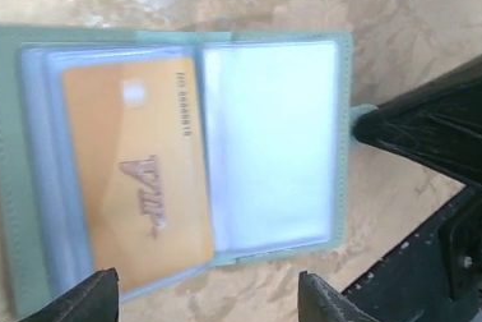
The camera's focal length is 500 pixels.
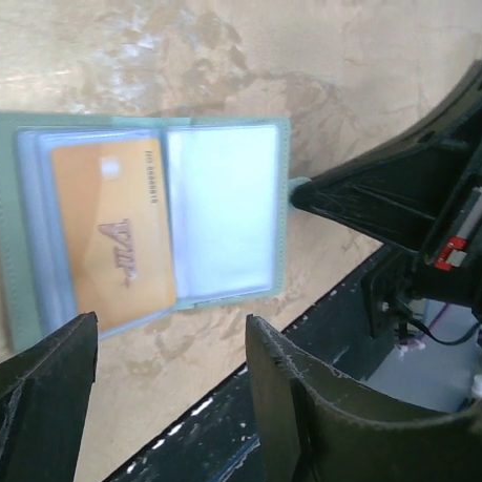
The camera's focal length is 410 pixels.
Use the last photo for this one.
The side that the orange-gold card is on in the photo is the left.
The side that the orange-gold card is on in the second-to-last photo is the left.
